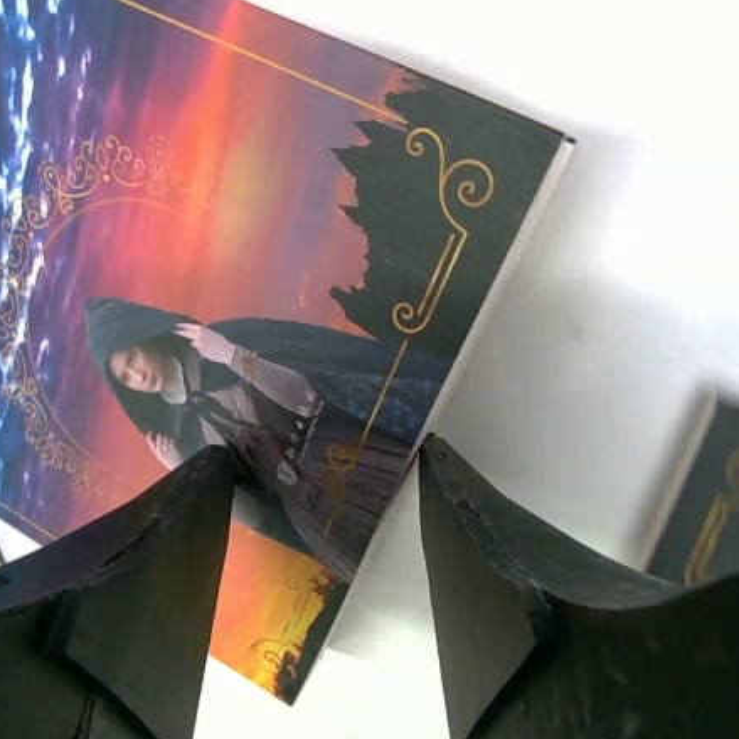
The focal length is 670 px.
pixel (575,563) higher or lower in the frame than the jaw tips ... Lower
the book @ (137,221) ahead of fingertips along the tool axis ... 3.1 centimeters
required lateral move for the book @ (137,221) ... Left
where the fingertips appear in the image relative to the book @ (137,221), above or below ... Below
